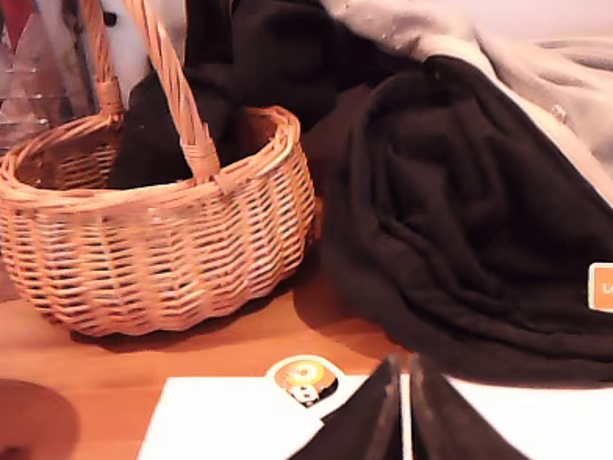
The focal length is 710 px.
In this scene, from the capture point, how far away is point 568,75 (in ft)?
1.762

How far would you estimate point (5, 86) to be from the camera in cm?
68.4

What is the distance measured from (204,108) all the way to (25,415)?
250 mm

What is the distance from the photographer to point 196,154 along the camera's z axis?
448 mm

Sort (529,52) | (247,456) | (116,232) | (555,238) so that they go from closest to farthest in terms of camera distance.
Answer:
1. (247,456)
2. (116,232)
3. (555,238)
4. (529,52)

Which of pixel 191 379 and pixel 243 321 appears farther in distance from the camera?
pixel 243 321

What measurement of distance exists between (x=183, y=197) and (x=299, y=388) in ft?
0.460

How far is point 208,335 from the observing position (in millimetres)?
513

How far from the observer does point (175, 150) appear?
1.754ft

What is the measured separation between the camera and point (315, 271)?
0.579m

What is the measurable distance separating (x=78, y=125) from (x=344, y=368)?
28.6cm

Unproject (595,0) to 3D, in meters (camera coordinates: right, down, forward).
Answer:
(0.289, -0.230, 0.685)

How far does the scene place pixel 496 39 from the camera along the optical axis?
544 mm

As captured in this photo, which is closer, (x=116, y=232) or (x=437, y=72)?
(x=116, y=232)

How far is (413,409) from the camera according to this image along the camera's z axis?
4.38 inches

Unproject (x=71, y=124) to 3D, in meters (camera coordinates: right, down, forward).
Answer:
(-0.180, -0.082, 0.569)

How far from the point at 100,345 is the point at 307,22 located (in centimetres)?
28.9
